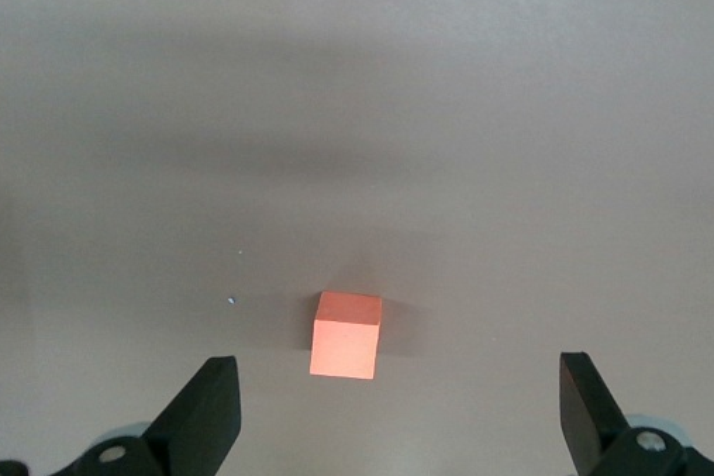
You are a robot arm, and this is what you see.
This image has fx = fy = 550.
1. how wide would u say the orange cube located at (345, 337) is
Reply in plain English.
From the image, the width of the orange cube located at (345, 337) is estimated at 64 millimeters.
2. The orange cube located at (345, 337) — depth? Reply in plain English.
The z-distance from the camera to the orange cube located at (345, 337) is 519 millimeters.
